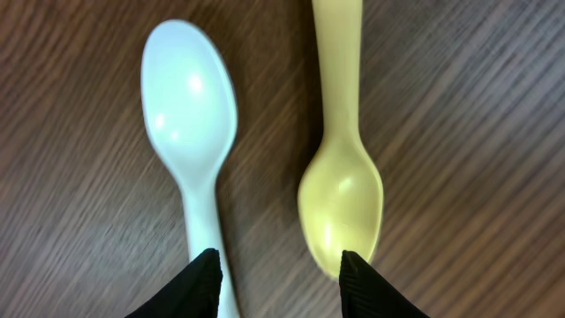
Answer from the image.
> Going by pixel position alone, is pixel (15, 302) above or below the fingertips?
In the photo, pixel (15, 302) is below the fingertips.
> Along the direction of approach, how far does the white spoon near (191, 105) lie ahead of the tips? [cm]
2.5cm forward.
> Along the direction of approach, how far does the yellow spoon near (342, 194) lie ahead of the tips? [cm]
2.0cm forward.
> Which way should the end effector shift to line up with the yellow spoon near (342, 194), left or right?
Easy: right.
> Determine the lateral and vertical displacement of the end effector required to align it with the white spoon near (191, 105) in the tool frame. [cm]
It's 3.0cm left and 4.7cm up in the gripper's frame.
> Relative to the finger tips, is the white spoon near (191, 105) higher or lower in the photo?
The white spoon near (191, 105) is higher in the photo.
